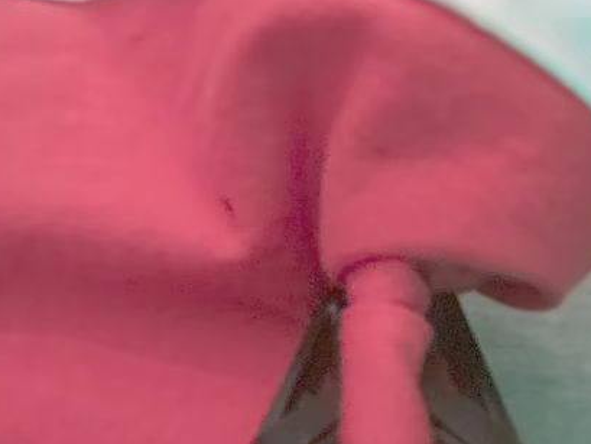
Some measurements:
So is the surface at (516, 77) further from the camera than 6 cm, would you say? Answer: Yes
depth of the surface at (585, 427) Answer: About 12.9 cm.
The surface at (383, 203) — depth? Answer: It's roughly 8.5 cm from the lens.
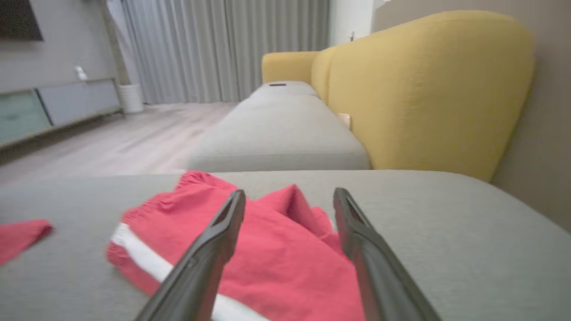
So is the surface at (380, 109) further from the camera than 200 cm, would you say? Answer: No
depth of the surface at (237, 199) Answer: About 9.9 cm.
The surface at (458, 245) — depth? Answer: It's roughly 24.9 cm from the lens.
